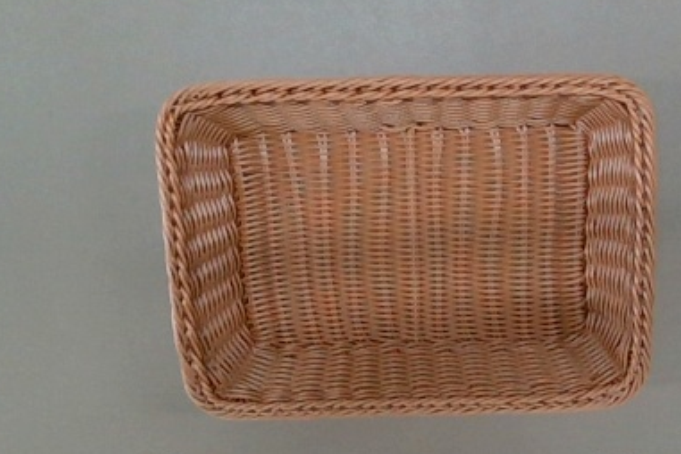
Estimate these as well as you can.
**Question:** What size is the brown basket located at (401, 245) along its longest edge in cm?
**Answer:** 34 cm

**Question:** From the camera, how far is the brown basket located at (401, 245) in cm?
**Answer:** 54 cm

**Question:** the brown basket located at (401, 245) broader than 10 cm
**Answer:** Yes

